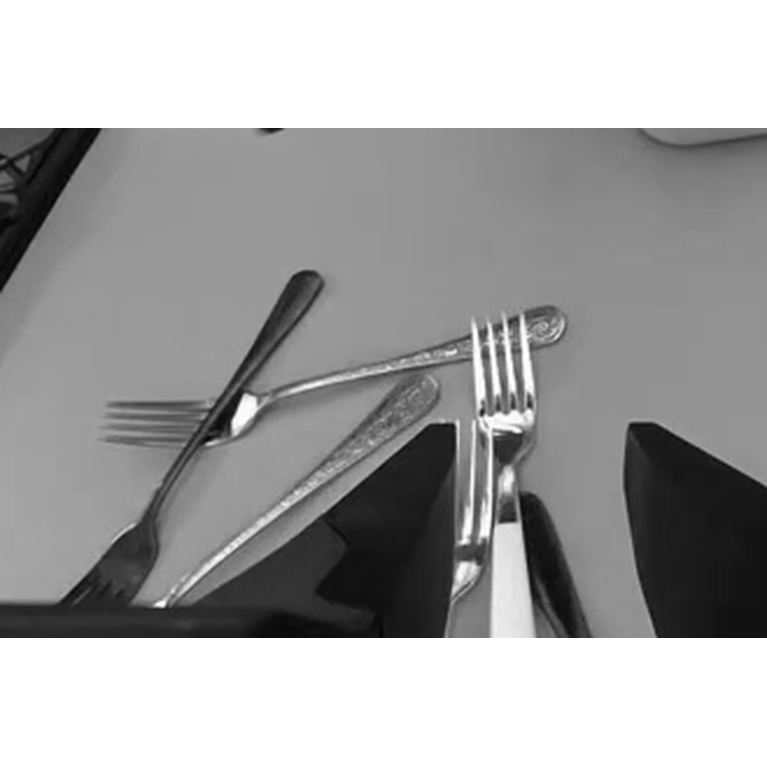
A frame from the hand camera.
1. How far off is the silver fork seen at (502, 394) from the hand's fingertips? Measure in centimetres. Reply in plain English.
Around 20.4 centimetres, I'd say.
